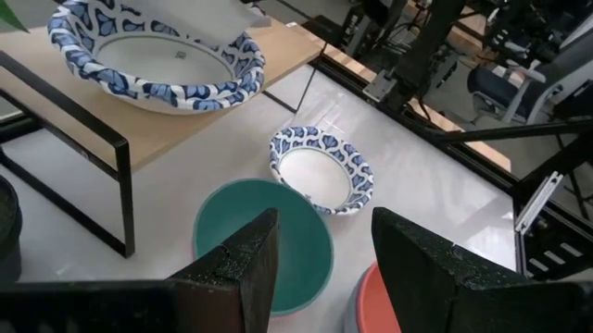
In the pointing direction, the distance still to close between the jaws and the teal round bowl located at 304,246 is 203 millimetres.
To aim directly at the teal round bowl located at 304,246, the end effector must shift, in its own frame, down.
